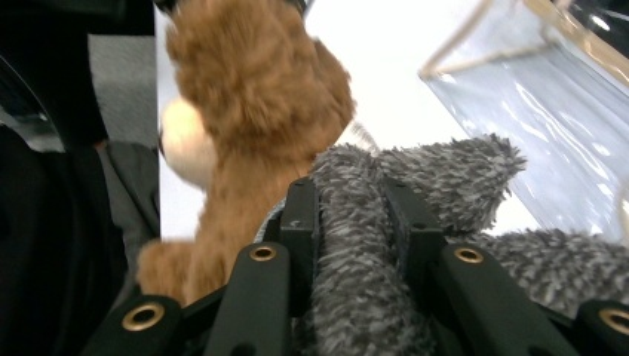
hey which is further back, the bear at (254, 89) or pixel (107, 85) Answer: pixel (107, 85)
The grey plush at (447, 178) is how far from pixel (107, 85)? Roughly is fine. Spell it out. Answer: one thousand five hundred twenty-seven millimetres
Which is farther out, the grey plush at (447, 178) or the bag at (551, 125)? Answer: the bag
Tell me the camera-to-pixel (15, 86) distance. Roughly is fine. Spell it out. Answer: one thousand seventy-five millimetres
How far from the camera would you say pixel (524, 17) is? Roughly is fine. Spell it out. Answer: four hundred thirty-eight millimetres
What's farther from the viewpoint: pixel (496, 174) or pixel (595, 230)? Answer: pixel (595, 230)
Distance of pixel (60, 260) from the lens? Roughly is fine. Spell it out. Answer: two hundred seventy-four millimetres
